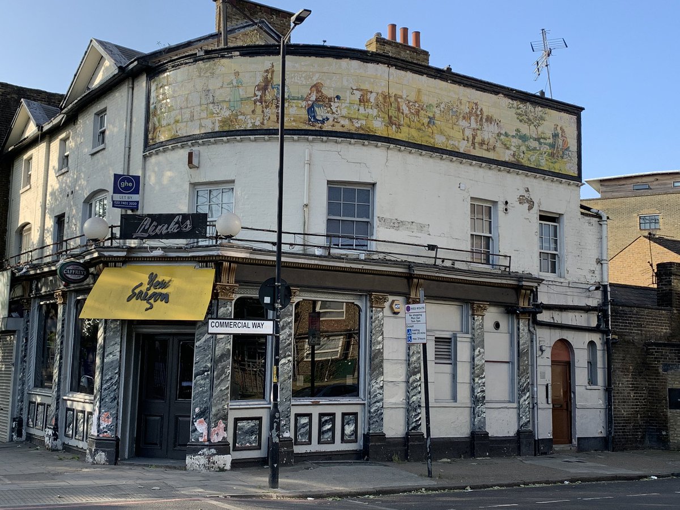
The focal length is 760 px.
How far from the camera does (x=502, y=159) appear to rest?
19531mm

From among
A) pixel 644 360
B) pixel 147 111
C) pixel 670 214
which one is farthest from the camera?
pixel 670 214

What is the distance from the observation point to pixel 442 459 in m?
17.5

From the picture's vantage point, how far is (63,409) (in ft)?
59.1

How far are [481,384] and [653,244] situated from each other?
44.5 feet

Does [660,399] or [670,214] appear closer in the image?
[660,399]

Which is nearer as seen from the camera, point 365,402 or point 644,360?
point 365,402

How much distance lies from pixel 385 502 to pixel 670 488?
6.07 meters

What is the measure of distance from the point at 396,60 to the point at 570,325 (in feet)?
27.1

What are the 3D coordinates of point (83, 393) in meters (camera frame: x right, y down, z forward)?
(-5.89, 3.18, 17.55)

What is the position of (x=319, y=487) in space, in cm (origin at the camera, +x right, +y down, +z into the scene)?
(-35, 404, 1329)

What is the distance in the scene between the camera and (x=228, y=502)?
11.7 meters

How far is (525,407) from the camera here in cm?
1884

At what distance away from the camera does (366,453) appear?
54.5 feet

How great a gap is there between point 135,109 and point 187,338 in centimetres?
613

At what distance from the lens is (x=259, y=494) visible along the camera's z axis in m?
12.5

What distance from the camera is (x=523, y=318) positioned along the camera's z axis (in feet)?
62.6

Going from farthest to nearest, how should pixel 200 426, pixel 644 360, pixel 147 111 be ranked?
1. pixel 644 360
2. pixel 147 111
3. pixel 200 426

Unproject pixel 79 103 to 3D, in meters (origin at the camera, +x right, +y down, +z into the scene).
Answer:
(-7.08, -4.12, 20.77)

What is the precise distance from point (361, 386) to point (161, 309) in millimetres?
4760

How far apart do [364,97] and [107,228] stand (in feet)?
21.2

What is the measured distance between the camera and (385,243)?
17.4 m
